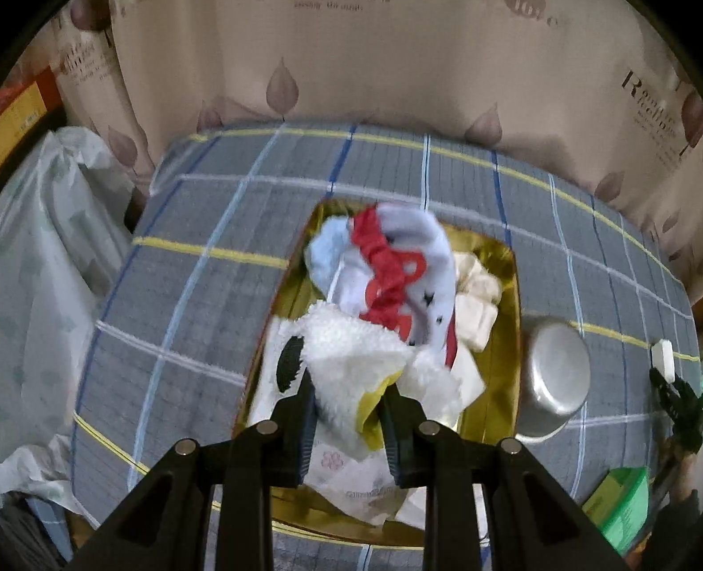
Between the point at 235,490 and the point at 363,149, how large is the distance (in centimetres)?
36.4

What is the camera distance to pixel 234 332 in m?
0.211

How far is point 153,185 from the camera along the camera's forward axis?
1.067ft

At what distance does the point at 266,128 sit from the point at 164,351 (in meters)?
0.337

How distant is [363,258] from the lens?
0.605 feet

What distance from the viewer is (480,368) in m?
0.202

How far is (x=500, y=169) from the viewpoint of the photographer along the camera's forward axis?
32.4 centimetres

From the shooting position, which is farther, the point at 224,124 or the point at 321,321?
the point at 224,124

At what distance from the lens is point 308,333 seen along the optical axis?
0.378ft

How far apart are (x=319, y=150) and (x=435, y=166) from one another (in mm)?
151

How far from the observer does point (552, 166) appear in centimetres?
31.9

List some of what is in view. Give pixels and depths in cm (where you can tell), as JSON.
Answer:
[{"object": "fluffy white plush cloth", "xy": [347, 346], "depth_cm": 11.1}, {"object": "gold tray", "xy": [500, 373], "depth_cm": 18.1}, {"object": "green packet", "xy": [622, 506]}, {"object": "steel bowl", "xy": [556, 373], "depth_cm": 16.4}]

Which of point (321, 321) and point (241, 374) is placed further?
point (241, 374)

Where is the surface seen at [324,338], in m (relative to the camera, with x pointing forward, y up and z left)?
(0.114, -0.022, 0.011)

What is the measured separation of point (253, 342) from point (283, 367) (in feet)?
0.344

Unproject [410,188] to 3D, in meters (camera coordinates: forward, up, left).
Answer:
(0.296, 0.112, -0.067)

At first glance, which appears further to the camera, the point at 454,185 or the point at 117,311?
the point at 454,185

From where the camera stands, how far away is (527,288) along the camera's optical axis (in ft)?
0.807
